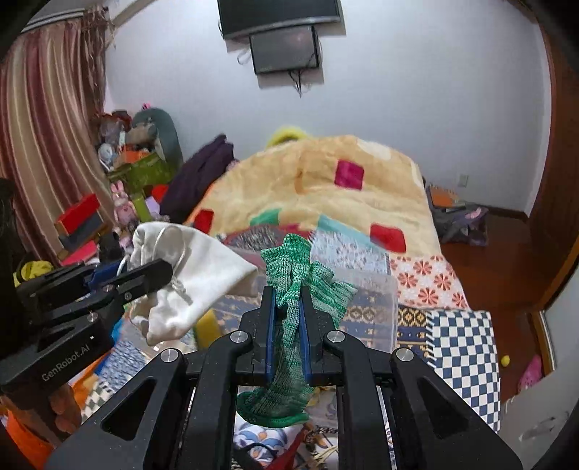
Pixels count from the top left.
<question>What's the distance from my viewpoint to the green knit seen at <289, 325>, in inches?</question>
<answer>4.1 in from the camera.</answer>
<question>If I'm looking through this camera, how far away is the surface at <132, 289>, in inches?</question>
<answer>Close to 4.2 in.</answer>
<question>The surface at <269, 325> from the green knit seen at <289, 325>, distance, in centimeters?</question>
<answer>Straight line: 2.0 cm.</answer>
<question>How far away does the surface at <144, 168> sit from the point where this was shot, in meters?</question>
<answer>It's 1.329 m away.</answer>
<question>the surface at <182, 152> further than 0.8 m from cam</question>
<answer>yes</answer>
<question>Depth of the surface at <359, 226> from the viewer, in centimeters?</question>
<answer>Roughly 50.5 cm from the viewpoint.</answer>
